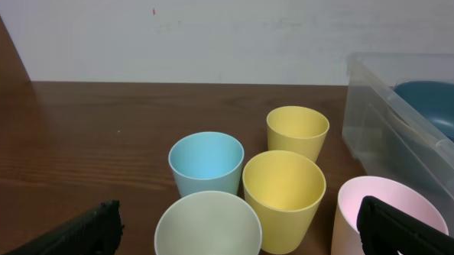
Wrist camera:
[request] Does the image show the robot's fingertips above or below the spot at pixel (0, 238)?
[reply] In the image, the robot's fingertips are above the spot at pixel (0, 238).
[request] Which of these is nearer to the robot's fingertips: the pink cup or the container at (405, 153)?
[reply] the pink cup
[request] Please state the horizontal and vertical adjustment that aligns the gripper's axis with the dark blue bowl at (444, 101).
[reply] Shift 31.7 centimeters right and 6.1 centimeters down.
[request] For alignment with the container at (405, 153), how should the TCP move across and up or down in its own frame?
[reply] You'd move 17.0 centimeters right and 6.2 centimeters down.
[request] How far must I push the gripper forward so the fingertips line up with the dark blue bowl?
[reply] The dark blue bowl: 27.9 centimeters.
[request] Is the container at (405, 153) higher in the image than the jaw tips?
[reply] Yes.
